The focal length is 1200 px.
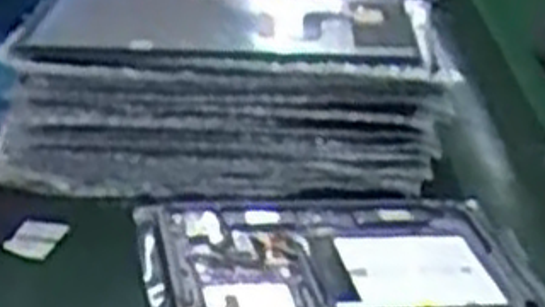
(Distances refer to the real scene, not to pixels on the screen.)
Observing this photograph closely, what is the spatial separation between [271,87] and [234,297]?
0.789 ft

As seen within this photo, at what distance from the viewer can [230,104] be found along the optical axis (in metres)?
0.774

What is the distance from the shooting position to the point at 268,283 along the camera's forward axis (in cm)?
56.2

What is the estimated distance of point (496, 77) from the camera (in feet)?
3.549

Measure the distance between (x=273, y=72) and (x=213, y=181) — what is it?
88mm

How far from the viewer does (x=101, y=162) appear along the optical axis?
77.8 centimetres

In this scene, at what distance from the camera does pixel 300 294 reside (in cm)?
55.8

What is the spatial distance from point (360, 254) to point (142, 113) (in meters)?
0.226

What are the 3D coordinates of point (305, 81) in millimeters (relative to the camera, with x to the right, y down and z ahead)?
(21, -45, 741)

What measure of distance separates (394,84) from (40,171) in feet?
0.777

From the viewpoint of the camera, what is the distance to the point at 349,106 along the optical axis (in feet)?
2.497

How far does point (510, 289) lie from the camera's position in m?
0.560

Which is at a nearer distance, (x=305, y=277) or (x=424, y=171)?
(x=305, y=277)

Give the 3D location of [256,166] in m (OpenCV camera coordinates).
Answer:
(-0.010, 0.008, 0.784)

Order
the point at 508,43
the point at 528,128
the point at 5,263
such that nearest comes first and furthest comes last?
the point at 5,263 → the point at 528,128 → the point at 508,43

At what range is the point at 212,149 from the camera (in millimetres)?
787

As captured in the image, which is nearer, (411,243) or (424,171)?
(411,243)

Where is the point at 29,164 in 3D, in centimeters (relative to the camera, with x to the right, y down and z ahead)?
(-15.9, 0.8, 79.8)

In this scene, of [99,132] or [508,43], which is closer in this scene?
[99,132]

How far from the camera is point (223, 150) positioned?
787 mm

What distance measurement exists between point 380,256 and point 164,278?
11.5 cm

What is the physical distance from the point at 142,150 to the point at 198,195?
4.9cm

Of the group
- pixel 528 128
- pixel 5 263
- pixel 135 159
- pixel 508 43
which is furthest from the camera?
pixel 508 43
